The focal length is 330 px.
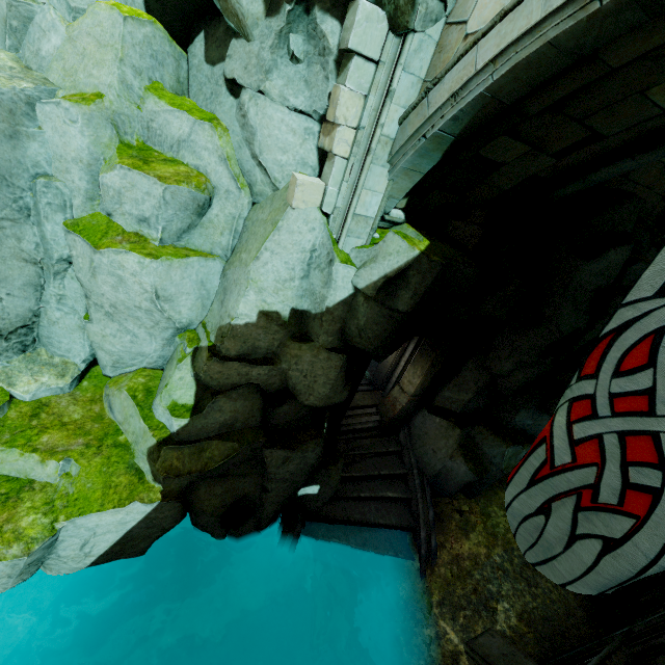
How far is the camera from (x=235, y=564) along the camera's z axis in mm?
8430

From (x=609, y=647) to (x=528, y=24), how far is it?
7319 mm

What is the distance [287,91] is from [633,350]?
560 centimetres

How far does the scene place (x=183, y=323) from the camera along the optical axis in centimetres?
660

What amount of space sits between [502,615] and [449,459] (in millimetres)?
3725

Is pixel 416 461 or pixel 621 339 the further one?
pixel 416 461

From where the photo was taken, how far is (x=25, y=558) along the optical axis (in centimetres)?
529

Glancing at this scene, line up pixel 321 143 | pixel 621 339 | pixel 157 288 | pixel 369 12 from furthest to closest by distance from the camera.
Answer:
pixel 157 288 → pixel 321 143 → pixel 369 12 → pixel 621 339

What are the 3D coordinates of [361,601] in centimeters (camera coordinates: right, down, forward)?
(73, 683, 845)

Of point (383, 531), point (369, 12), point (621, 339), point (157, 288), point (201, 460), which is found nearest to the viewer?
point (621, 339)

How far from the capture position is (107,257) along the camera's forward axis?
564cm

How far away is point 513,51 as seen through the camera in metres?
3.46

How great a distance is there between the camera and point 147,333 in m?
6.67

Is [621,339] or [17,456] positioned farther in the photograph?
[17,456]

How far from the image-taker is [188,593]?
770 centimetres

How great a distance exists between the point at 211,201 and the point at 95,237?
2074mm

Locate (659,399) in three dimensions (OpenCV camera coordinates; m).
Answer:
(2.43, 0.50, 2.47)

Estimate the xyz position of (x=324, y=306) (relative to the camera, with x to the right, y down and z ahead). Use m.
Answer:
(-0.14, -0.49, 6.11)

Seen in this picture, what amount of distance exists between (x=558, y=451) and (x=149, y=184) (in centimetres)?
685

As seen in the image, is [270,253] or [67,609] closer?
[270,253]

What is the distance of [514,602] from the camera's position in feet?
28.1

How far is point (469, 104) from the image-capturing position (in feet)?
13.3

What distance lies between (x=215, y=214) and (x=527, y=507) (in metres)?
6.68
